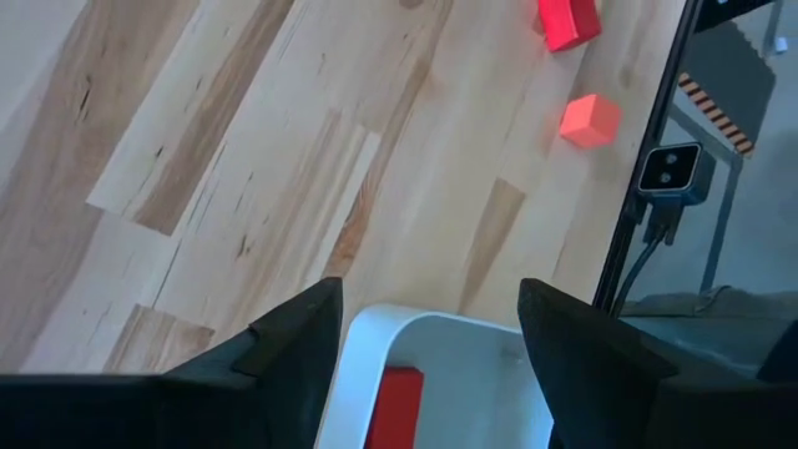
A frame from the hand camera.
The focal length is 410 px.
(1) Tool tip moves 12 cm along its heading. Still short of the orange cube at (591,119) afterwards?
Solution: yes
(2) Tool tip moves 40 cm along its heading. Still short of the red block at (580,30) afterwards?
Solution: no
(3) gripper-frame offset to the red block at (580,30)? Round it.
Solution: 13 cm to the right; 9 cm up; 25 cm forward
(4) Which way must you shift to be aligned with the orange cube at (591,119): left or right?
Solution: right
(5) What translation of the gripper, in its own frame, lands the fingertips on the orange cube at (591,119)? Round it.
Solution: 14 cm to the right; 3 cm up; 23 cm forward
